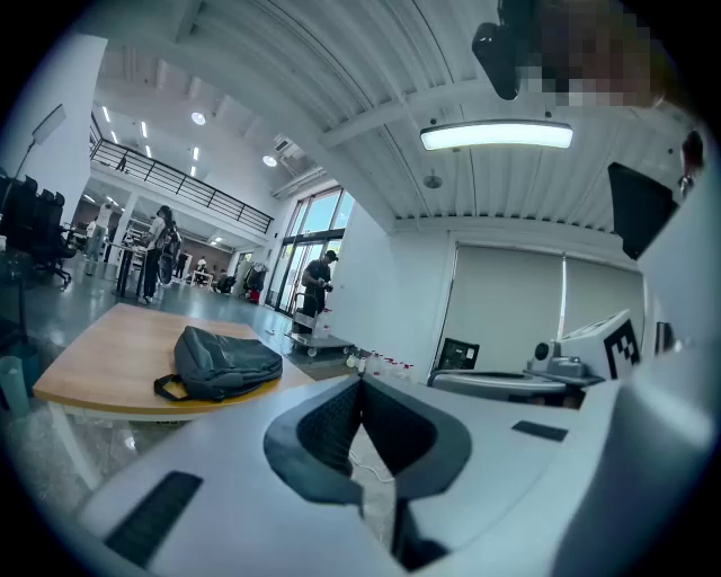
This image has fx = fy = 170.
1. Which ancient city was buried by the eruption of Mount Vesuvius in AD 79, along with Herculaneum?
Pompeii was buried by that eruption.
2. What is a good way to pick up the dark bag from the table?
Grip its strap or handle and lift slowly.
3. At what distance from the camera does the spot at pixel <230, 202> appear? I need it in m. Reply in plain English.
Measured from the camera, the spot at pixel <230, 202> is 5.00 m away.
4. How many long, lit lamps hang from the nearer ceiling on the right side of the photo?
There is one long lit lamp.
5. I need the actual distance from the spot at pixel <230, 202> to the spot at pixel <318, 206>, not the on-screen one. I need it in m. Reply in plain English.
The spot at pixel <230, 202> and the spot at pixel <318, 206> sit about 3.44 m from each other.
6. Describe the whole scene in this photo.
This is a wide-angle view of a bright indoor workspace with white walls, an upper level with a railing, and tall windows. A dark bag rests on a wooden table on the left, and the dark jaws of a gripper are in the foreground. People are standing farther back, and one of them is beside a cart.
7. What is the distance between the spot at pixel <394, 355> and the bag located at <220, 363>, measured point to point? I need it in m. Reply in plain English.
Measured point to point, the spot at pixel <394, 355> and the bag located at <220, 363> are 2.50 m apart.
